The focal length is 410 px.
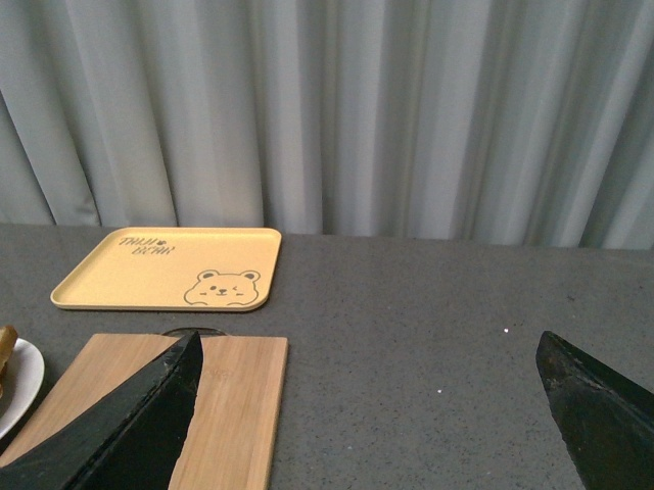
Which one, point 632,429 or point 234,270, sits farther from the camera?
point 234,270

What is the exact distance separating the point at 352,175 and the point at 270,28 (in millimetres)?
266

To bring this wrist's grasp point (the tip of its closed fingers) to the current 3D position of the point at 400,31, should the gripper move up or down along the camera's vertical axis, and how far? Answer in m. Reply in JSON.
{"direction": "up", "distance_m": 0.346}

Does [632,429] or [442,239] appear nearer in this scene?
[632,429]

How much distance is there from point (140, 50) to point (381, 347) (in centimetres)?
55.8

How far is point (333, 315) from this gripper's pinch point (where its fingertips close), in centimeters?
45.4

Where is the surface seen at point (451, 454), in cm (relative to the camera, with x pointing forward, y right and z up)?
(37.1, 11.4, -18.8)

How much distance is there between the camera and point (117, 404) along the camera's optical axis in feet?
0.237

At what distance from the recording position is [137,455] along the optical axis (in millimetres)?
72

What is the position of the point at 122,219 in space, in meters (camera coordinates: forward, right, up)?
(0.759, -0.385, 0.057)

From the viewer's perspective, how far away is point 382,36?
586mm

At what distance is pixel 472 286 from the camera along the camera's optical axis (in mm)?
612

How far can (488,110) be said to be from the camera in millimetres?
653

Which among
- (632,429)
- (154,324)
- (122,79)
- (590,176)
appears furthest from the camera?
(590,176)

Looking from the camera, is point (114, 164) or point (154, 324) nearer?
point (154, 324)

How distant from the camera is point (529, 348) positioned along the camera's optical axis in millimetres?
492

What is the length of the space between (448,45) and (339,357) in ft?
1.560

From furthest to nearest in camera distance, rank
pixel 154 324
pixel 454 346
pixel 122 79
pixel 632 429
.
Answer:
pixel 122 79, pixel 154 324, pixel 454 346, pixel 632 429

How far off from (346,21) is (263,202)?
339mm

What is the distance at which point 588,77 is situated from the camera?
2.017 ft

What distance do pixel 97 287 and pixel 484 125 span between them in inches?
25.98

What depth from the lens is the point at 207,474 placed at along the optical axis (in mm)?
338

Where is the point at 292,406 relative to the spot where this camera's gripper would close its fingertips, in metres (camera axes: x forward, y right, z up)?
(0.317, -0.044, -0.139)

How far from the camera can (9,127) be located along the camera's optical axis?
2.215 feet

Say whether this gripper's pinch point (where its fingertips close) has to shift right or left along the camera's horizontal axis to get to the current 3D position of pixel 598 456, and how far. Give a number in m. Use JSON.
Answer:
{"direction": "right", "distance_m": 0.046}

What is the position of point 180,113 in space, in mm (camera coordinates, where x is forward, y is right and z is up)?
(655, -238, 221)

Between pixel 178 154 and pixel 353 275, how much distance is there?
364mm
